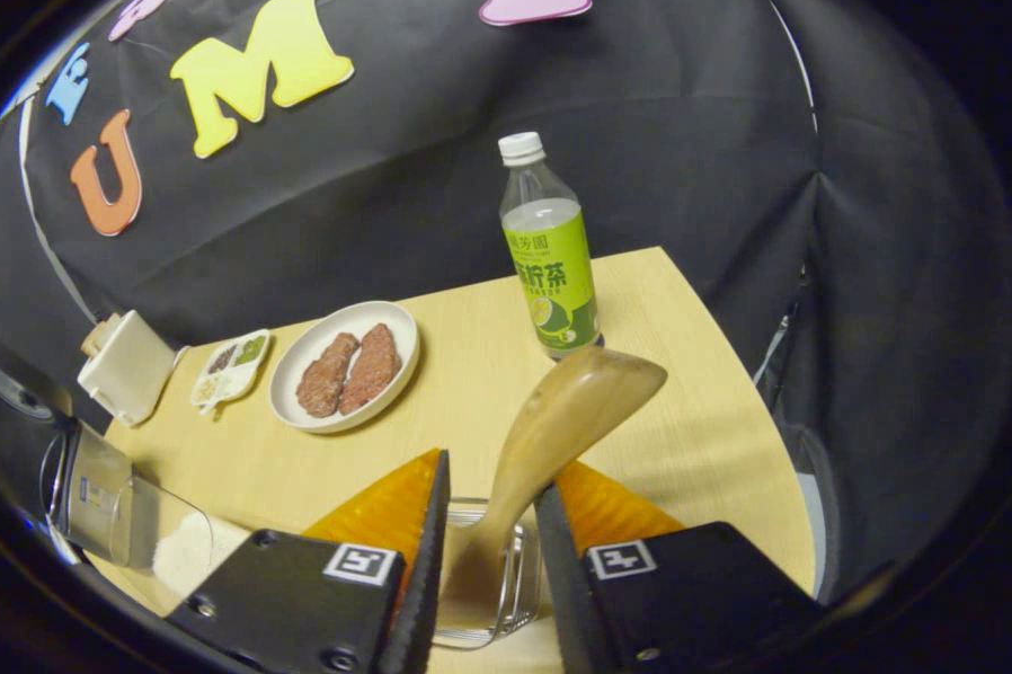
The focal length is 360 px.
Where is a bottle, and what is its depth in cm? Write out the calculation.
Location: (542, 223)
Endpoints: (511, 254), (583, 231)
Apparent size = √((583 − 511)² + (254 − 231)²) = 76 px
True size ≈ 5.8 cm
Depth = focal length × true size ÷ apparent size = 360 × 5.8 ÷ 76 = 27.5 cm
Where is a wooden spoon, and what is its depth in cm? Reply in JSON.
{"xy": [602, 381], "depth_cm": 8.7}
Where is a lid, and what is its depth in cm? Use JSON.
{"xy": [522, 150], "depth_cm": 22.9}
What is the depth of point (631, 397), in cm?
8.6
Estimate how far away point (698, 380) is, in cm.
26.7
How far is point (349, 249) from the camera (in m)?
0.622
